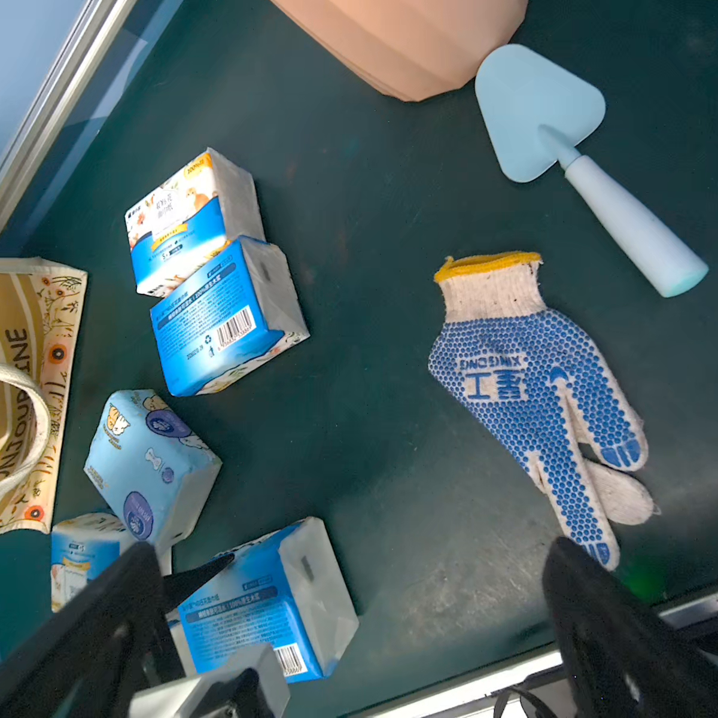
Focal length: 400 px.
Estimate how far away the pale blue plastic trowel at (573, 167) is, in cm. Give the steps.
True span ≈ 16.7 cm
Edge pixels: (500, 47), (628, 256)
Apparent span = √((628 - 500)² + (256 - 47)²) = 245 px
Depth = focal length · true span / apparent span = 400 · 16.7 / 245 = 27.3 cm
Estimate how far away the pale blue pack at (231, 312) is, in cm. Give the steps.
True span ≈ 14.3 cm
Edge pixels: (160, 356), (290, 277)
Apparent span = √((290 - 160)² + (356 - 277)²) = 152 px
Depth = focal length · true span / apparent span = 400 · 14.3 / 152 = 37.6 cm
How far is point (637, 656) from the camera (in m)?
0.06
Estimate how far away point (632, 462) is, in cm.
25.2
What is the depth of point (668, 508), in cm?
25.5
